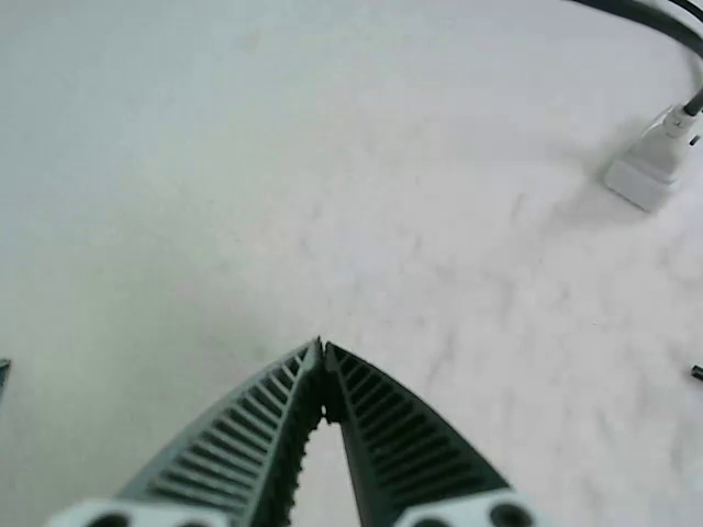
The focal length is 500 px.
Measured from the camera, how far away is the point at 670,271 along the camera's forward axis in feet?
0.646

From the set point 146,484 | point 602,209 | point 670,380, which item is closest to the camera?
point 146,484

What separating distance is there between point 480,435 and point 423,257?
73mm

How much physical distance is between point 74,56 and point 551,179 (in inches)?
10.41

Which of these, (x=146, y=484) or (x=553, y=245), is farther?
(x=553, y=245)

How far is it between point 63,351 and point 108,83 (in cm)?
14.9

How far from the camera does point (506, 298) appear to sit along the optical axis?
0.201 meters

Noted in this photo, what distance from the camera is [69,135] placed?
26.0cm

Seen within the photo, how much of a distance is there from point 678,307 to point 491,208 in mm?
80

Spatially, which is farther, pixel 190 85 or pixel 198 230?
pixel 190 85

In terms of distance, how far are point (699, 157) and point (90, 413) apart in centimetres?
27.4

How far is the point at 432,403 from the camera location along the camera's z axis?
7.38 inches

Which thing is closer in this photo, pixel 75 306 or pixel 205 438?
pixel 205 438

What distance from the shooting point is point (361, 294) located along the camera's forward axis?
0.681ft

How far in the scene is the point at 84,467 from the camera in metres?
0.190

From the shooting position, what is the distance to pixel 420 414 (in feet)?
0.317

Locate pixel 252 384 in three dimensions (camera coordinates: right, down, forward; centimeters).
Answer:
(-1.9, 2.7, 10.6)

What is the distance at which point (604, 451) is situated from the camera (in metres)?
0.175

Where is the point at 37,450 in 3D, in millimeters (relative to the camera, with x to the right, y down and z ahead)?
(-117, 75, 194)

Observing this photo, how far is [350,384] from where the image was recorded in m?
0.110

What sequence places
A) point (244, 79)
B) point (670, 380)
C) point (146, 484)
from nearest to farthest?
point (146, 484) → point (670, 380) → point (244, 79)

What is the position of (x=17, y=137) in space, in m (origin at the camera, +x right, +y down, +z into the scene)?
(-0.170, -0.063, 0.264)

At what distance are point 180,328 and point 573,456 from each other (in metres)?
0.158
